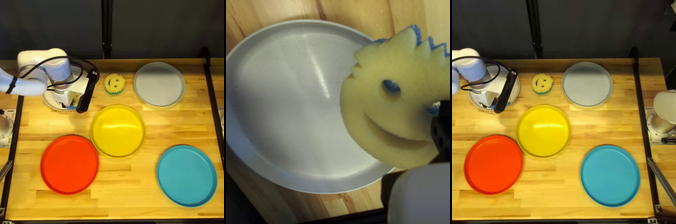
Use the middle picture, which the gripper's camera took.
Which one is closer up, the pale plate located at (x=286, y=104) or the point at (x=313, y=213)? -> The pale plate located at (x=286, y=104).
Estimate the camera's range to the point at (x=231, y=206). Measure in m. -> 0.494 m.
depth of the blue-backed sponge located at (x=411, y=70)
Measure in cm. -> 13.3 cm.
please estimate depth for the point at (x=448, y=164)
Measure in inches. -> 2.9 in.
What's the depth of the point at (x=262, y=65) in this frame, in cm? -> 27.6 cm.
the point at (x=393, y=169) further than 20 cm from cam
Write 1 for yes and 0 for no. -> 1
